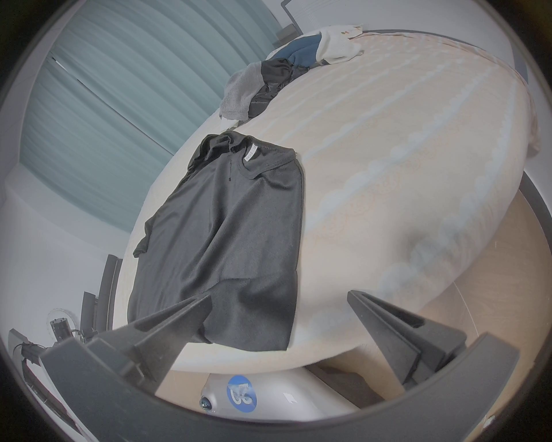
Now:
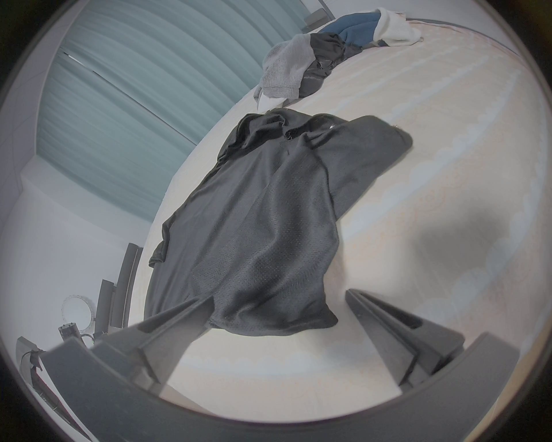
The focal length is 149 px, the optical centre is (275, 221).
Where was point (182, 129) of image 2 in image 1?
[160, 140]
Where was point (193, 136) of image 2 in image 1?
[170, 146]
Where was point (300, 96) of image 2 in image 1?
[249, 117]
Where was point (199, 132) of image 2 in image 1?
[176, 143]
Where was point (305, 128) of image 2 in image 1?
[242, 145]
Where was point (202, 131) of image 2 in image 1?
[178, 142]
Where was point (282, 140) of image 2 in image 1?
[230, 154]
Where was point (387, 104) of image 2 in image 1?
[294, 122]
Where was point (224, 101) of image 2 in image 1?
[198, 112]
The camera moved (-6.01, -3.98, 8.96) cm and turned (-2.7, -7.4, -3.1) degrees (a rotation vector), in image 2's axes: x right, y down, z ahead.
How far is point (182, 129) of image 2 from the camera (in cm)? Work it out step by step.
Match in image 1: (160, 140)
Lens distortion: too large to triangulate
Depth: about 120.0 cm
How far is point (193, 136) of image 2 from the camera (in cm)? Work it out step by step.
Match in image 1: (170, 146)
Lens distortion: too large to triangulate
Depth: about 129.0 cm
